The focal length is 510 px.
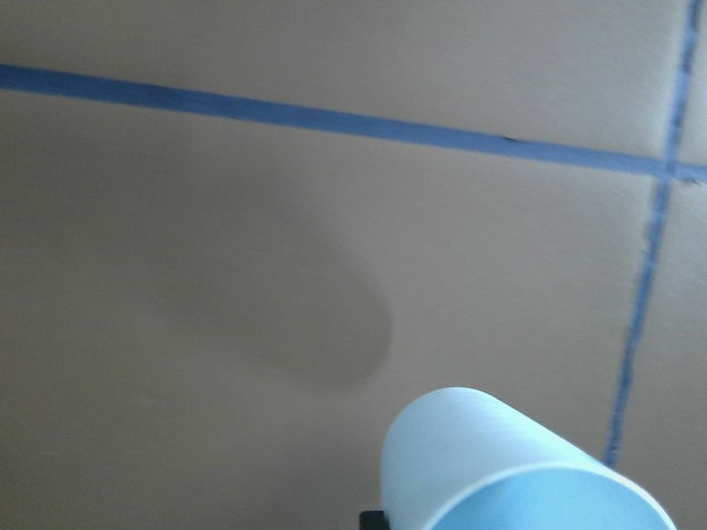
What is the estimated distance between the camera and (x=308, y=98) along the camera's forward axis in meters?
0.228

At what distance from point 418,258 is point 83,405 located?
166 mm

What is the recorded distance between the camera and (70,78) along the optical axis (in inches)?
7.97

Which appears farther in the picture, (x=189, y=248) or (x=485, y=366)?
(x=485, y=366)

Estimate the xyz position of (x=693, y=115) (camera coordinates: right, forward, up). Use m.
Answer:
(0.189, 0.285, 0.085)

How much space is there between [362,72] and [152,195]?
0.352 feet

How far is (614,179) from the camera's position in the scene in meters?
0.277

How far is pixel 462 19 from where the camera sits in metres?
0.241

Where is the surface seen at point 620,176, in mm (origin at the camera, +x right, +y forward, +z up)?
(144, 278, 50)

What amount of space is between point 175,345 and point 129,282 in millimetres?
34

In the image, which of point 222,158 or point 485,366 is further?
point 485,366

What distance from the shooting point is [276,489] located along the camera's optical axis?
0.254 metres

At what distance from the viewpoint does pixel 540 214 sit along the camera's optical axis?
0.269 metres

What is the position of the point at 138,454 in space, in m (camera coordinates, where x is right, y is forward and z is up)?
(-0.098, 0.233, -0.085)

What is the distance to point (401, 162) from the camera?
24.4cm

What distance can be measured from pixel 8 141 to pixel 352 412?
0.191 meters

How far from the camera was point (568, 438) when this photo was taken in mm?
296

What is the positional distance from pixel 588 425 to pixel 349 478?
144 millimetres

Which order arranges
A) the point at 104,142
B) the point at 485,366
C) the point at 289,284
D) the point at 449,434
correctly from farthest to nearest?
the point at 485,366 → the point at 289,284 → the point at 104,142 → the point at 449,434

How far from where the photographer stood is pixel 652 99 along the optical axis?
0.906 ft

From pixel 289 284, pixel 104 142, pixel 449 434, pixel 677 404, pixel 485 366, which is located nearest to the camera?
pixel 449 434

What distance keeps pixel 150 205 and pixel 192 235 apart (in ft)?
0.069

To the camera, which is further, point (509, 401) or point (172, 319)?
point (509, 401)
